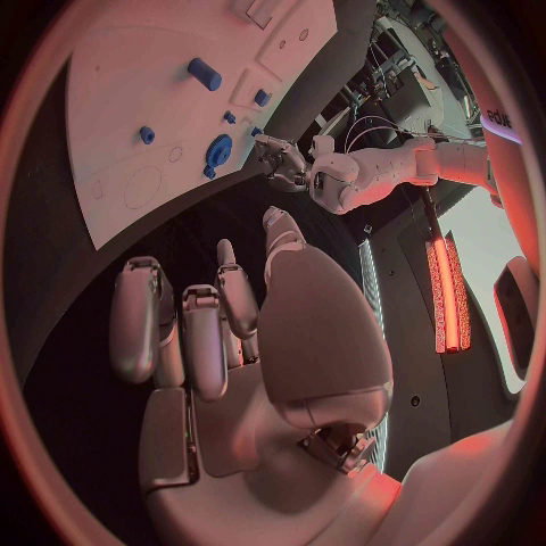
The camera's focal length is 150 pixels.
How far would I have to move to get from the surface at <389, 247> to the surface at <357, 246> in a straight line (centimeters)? Around 67.0 centimeters, point to point.
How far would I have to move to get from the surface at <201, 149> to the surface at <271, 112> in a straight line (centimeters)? Around 18.5 centimeters, point to point.
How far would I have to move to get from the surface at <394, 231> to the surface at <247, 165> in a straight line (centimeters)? Around 259.5 centimeters, point to point.
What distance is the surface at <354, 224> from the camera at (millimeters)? 2387 millimeters.
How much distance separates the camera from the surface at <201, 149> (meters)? I'd say 0.217 meters.
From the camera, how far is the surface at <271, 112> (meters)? Estimated at 0.280 meters.
